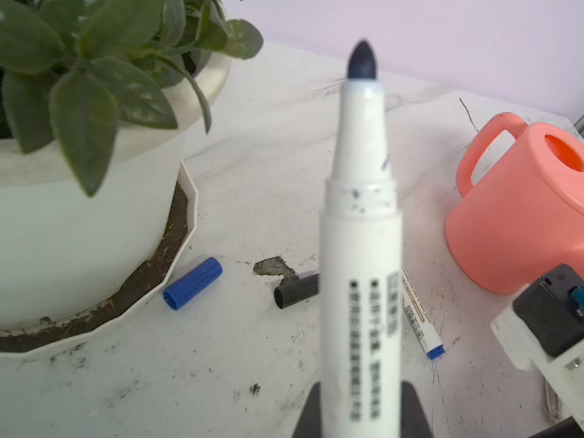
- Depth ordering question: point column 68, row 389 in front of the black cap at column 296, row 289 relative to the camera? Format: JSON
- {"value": true}
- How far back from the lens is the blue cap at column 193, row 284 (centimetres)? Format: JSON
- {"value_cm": 25.3}
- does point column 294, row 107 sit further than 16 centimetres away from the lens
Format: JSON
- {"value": true}
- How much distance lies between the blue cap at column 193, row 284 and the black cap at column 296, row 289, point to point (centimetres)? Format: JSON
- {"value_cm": 6.5}
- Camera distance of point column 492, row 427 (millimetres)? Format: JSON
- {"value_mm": 265}
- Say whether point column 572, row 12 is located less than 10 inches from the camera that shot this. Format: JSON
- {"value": false}
